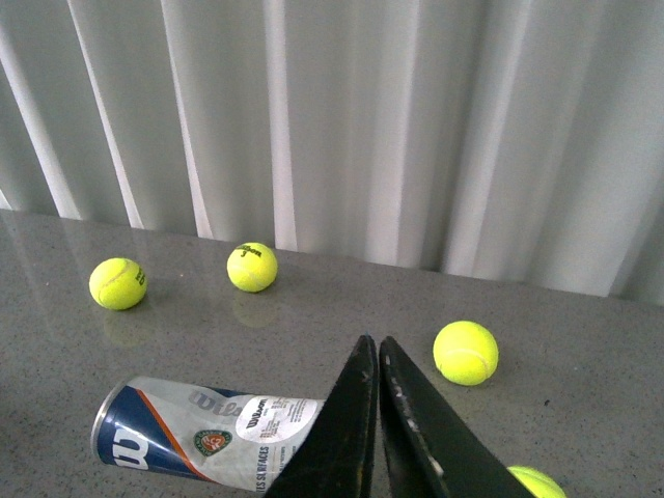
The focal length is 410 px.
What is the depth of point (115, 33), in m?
0.567
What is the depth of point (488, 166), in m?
0.545
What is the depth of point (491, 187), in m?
0.556
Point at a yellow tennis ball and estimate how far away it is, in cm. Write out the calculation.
Pixel: (252, 265)
Edge pixels: (227, 267), (277, 267)
Apparent span = 277 - 227 = 50 px
Actual span ≈ 6.8 cm
Depth = focal length × actual span / apparent span = 410 × 6.8 / 50 = 55.8 cm
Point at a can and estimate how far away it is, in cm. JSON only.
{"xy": [231, 438], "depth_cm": 28.5}
